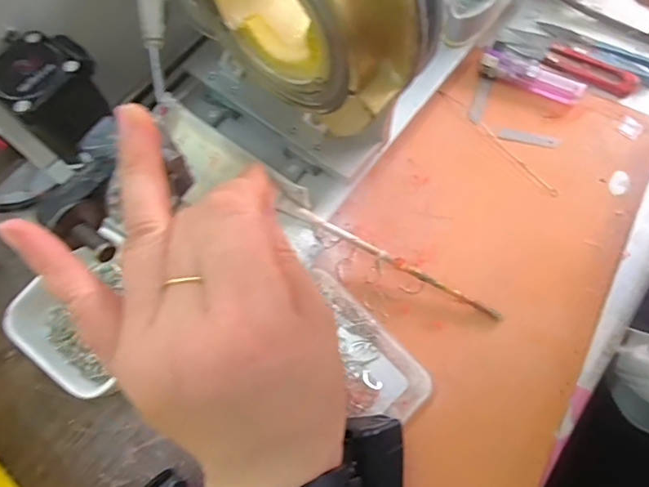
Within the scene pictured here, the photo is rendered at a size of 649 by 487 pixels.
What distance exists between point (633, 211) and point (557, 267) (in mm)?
70

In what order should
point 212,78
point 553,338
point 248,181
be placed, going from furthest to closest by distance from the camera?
point 212,78
point 553,338
point 248,181

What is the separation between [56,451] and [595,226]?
365mm

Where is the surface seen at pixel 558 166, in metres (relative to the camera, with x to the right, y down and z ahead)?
(0.165, -0.054, 0.336)

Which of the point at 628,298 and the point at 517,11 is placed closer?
the point at 628,298

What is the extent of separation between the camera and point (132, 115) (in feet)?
0.558

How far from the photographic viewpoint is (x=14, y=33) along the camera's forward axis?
0.255 m

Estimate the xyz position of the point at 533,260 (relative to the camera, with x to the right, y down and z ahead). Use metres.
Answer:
(0.136, 0.011, 0.311)

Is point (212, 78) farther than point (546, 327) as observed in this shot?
Yes

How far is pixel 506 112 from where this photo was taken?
1.157 ft

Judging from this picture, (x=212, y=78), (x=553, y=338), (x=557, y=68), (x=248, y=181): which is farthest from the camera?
(x=557, y=68)

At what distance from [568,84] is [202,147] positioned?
0.266 meters

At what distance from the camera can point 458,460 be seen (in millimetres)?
265

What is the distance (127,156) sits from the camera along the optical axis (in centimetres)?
17.2

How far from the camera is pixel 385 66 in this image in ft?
0.666

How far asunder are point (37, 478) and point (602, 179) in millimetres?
407

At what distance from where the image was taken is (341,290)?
0.302 metres

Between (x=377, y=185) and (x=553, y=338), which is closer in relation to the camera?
(x=553, y=338)

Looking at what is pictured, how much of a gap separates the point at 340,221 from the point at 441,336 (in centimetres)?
9.9

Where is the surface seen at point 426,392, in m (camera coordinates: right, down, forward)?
(0.060, 0.087, 0.279)

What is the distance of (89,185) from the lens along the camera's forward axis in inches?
7.41

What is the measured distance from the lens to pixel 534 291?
30.3 cm

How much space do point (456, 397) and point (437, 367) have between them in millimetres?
20
